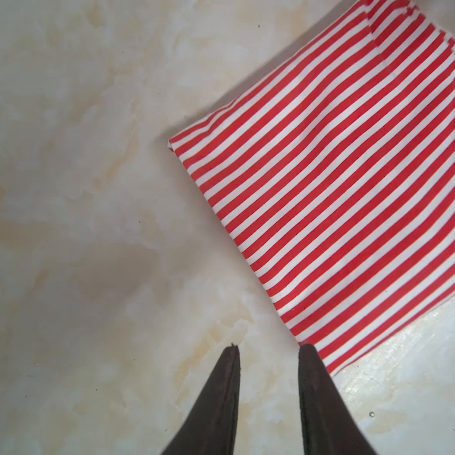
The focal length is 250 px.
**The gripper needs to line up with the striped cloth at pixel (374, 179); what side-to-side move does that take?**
Right by 7.6 centimetres

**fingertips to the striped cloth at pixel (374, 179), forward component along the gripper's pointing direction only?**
10.5 centimetres

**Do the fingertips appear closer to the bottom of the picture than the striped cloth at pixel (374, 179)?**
Yes

